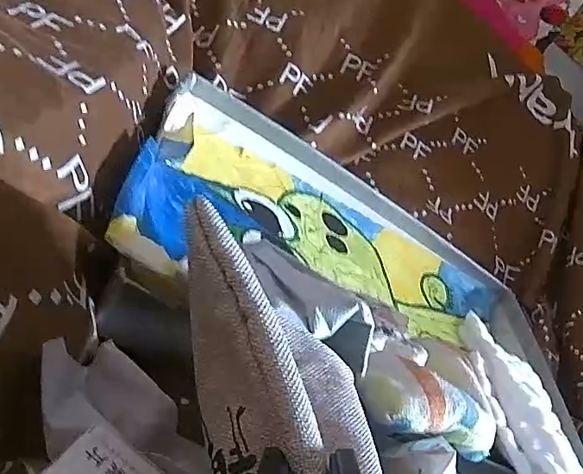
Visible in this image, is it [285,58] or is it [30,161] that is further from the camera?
[285,58]

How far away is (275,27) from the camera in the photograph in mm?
584

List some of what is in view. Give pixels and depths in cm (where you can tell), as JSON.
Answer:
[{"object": "shallow box", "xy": [532, 357]}, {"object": "grey woven drawstring pouch", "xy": [253, 353], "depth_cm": 14.3}]

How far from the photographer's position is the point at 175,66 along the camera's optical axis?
0.488 metres

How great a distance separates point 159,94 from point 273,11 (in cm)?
21.3

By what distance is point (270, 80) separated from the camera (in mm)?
555

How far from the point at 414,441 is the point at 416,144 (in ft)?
1.329

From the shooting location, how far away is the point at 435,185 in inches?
24.55

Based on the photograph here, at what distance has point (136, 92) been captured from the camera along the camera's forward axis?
0.373m

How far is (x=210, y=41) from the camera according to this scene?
54.8 centimetres

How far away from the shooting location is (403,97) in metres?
0.633

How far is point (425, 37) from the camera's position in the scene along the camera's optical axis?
2.231 feet

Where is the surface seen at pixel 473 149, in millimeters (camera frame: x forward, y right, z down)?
(675, 195, -97)

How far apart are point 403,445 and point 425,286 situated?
27.6 cm

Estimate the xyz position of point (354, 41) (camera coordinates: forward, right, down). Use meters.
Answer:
(0.626, 0.061, -0.196)

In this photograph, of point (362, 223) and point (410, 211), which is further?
point (410, 211)

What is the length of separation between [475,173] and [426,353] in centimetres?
36.6

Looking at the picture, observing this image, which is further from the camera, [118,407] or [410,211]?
[410,211]
